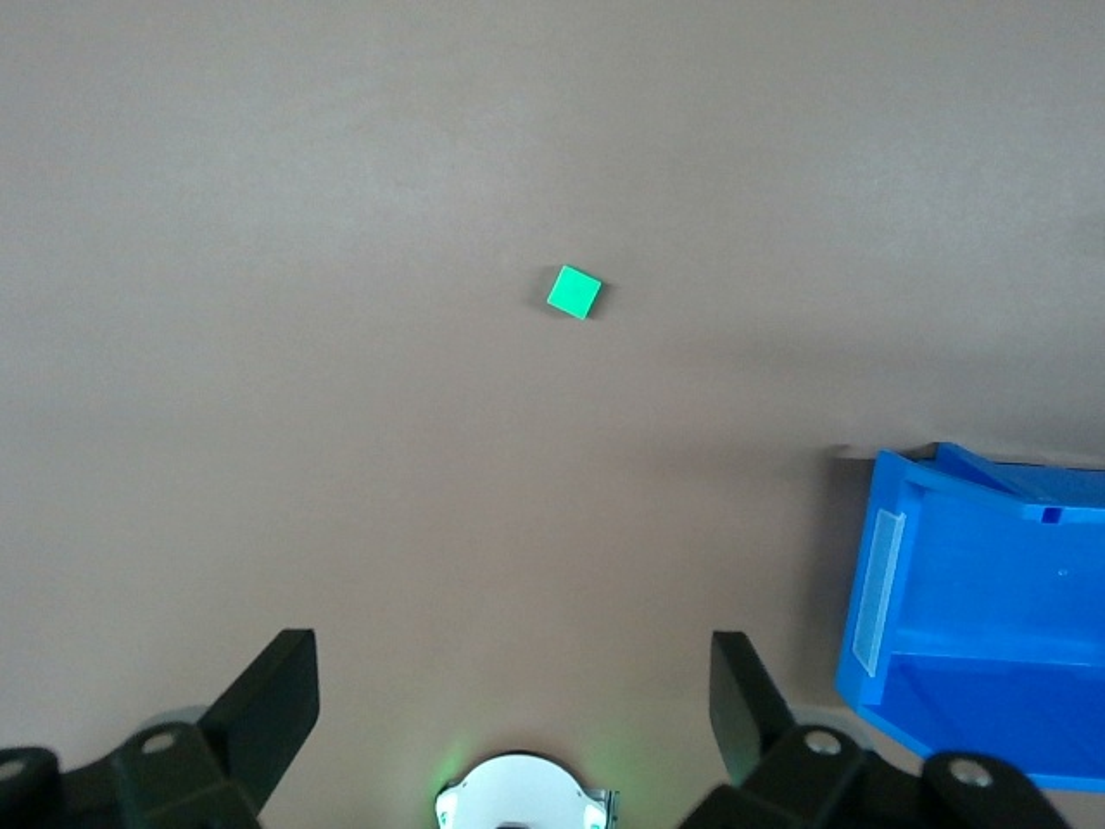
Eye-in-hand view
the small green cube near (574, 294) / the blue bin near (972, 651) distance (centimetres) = 53
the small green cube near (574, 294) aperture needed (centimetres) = 4
